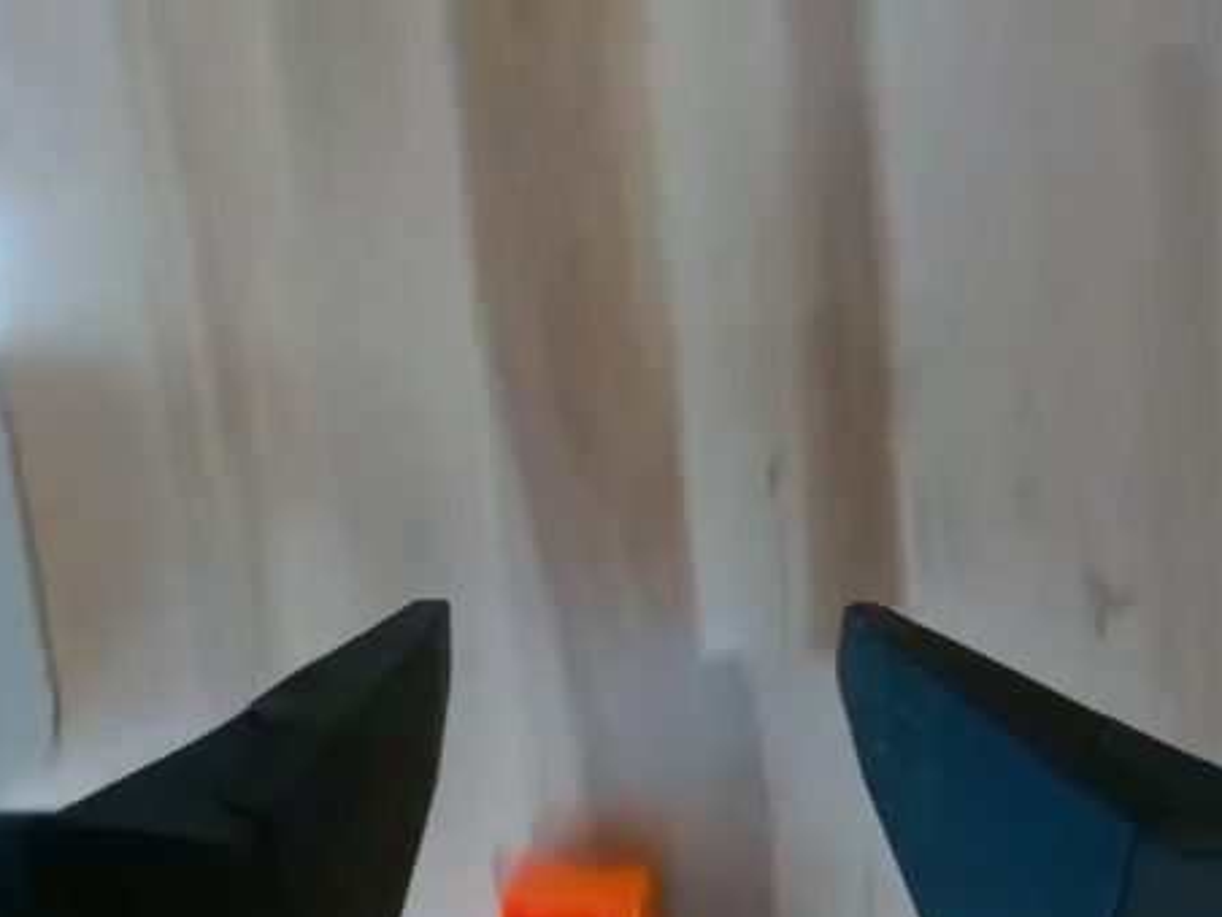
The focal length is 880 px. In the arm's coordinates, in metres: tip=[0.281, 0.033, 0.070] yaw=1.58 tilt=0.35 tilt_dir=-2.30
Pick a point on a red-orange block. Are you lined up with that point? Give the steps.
Red-orange block: pixel (577, 915)
Where the gripper would land: (733, 538)
Gap right in the picture ≈ -0.030 m
Gap up in the picture ≈ -0.082 m
Picture right, in the arm's axes = (cos(yaw), sin(yaw)) = (cos(1.58), sin(1.58)) = (-0.009, 1.000)
Picture up, in the arm's axes = (-sin(yaw), cos(yaw)) = (-1.000, -0.009)
Move = gap right · picture right + gap up · picture up = -0.030 · (-0.009, 1.000) + (-0.082) · (-1.000, -0.009) = (0.082, -0.029) m
Target = tip + move = (0.281, 0.033) + (0.082, -0.029) = (0.363, 0.004) m
Length of the move = √(0.082² + (-0.029)²) = 0.087 m
Lined up (within 0.02 m)? 0.087 ≥ 0.02, so no
